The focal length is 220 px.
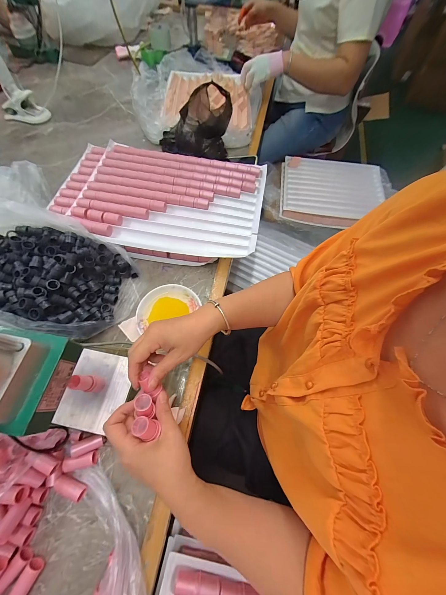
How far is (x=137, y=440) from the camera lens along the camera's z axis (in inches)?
10.25

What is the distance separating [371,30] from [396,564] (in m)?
1.189

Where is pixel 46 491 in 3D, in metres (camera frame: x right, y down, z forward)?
(-0.282, 0.309, 0.354)

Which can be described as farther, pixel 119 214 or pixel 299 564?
pixel 119 214

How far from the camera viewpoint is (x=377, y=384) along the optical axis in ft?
0.637

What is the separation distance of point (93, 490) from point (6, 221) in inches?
20.89

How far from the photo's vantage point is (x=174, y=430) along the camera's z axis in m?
0.274

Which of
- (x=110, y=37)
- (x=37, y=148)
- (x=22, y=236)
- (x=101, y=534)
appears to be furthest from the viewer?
(x=110, y=37)

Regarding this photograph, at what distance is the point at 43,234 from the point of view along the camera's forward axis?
0.473 metres

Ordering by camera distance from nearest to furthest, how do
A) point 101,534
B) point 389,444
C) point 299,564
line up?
point 389,444, point 299,564, point 101,534

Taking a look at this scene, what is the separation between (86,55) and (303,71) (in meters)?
0.978

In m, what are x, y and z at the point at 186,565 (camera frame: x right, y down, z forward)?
(-0.049, 0.360, 0.300)

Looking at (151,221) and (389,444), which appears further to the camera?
(151,221)

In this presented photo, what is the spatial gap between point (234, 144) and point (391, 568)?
0.873 metres

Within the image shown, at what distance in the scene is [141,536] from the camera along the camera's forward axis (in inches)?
13.02

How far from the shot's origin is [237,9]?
110.2cm

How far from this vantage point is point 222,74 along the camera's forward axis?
89.2 centimetres

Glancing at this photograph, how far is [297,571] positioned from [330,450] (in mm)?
149

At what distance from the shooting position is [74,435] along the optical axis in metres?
0.372

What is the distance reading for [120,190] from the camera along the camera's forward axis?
0.543 meters

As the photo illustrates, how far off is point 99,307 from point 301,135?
1093mm

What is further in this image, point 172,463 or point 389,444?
point 172,463

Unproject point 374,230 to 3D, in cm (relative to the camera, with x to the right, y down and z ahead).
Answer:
(15.3, -6.7, 22.5)
